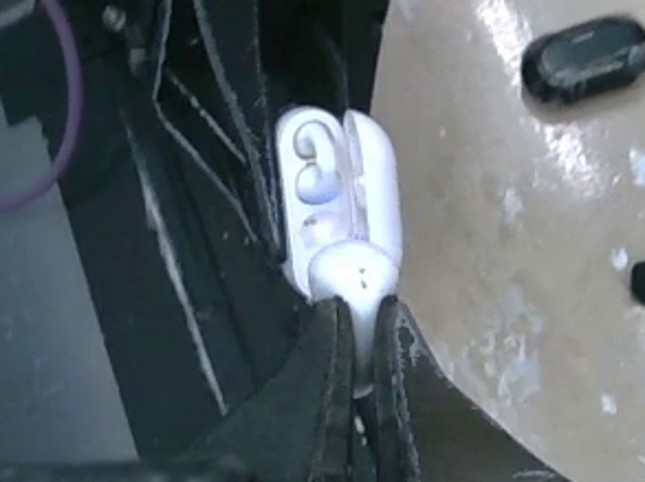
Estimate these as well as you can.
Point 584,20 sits 44.8 centimetres from the camera.
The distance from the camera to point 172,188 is 47.4 centimetres.
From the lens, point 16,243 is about 48.7 centimetres away.
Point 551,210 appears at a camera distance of 42.9 centimetres.
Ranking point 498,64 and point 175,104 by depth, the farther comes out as point 498,64.
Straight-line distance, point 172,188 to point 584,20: 23.8 centimetres.
